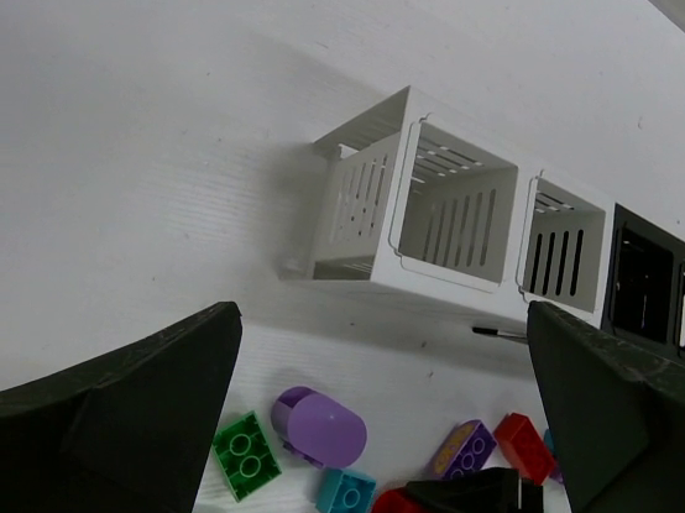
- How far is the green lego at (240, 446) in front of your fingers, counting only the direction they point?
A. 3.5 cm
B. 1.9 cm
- B.
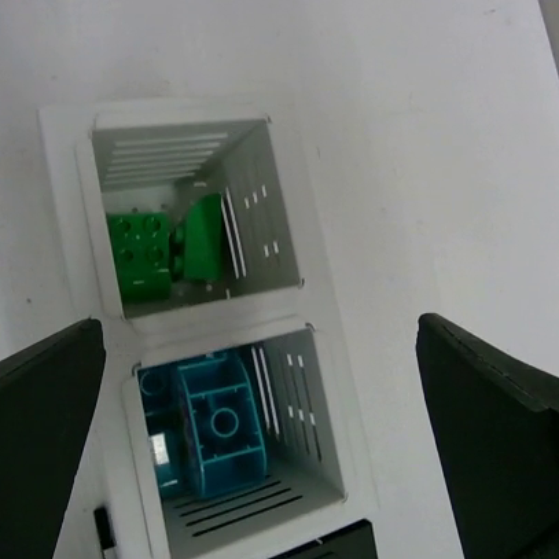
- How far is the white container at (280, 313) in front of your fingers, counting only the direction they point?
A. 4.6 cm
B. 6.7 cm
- A.
